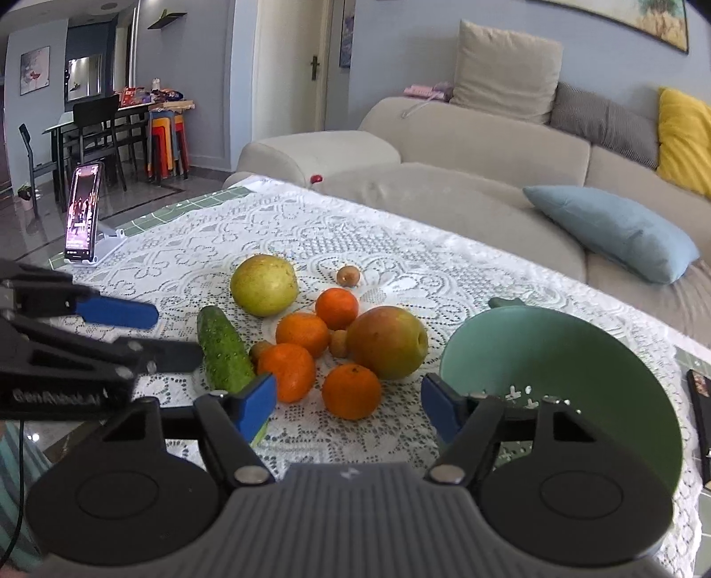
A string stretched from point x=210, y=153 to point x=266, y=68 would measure 32.6 in.
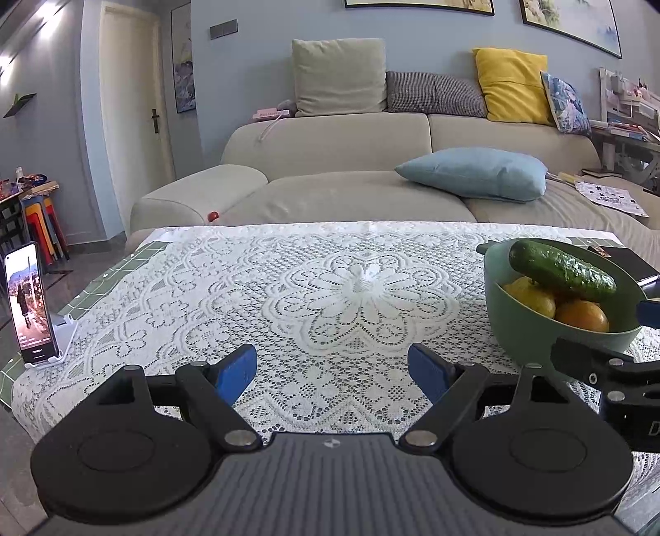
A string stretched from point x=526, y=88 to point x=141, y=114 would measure 116.9 in.
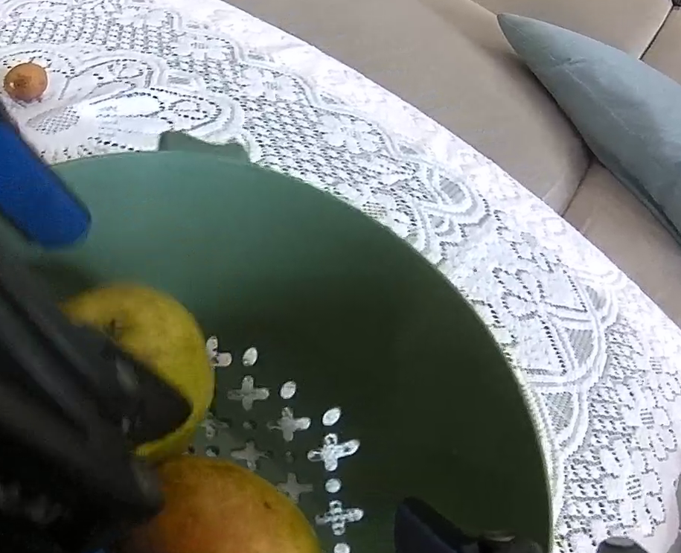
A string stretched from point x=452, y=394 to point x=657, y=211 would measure 20.7 in.
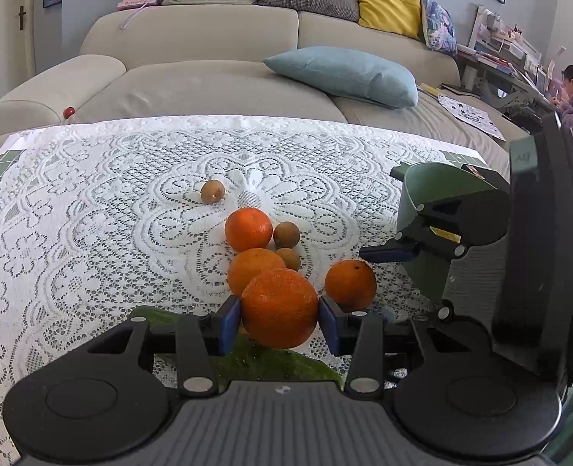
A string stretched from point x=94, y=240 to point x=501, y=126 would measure 56.3 in.
